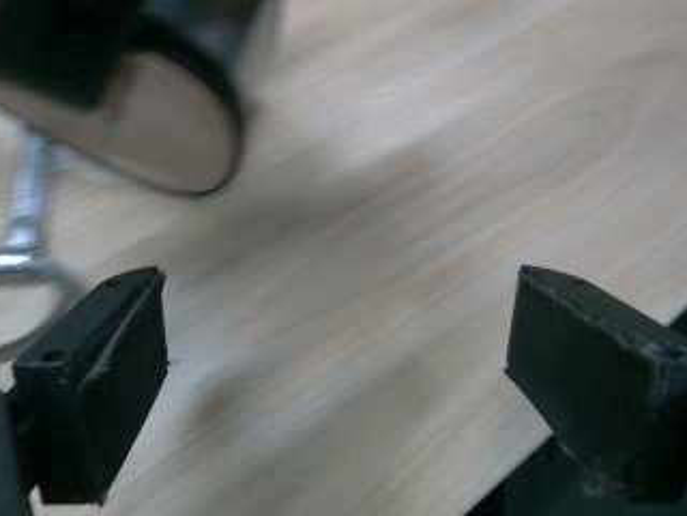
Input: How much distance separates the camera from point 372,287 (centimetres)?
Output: 13.8
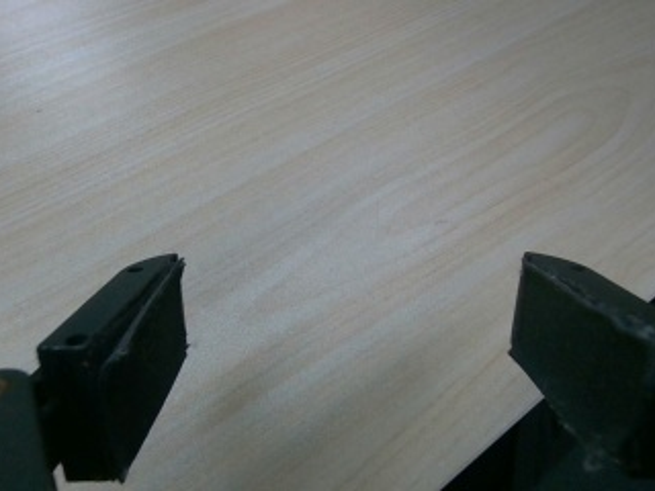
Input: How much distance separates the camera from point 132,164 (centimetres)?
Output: 15.9
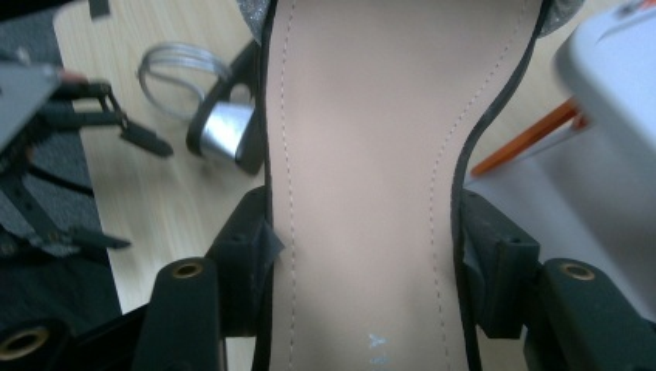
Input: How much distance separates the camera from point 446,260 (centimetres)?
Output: 8.3
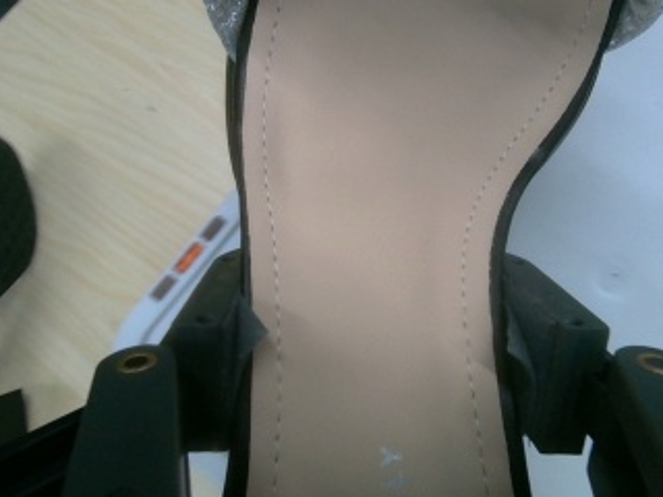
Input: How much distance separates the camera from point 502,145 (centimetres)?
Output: 8.6
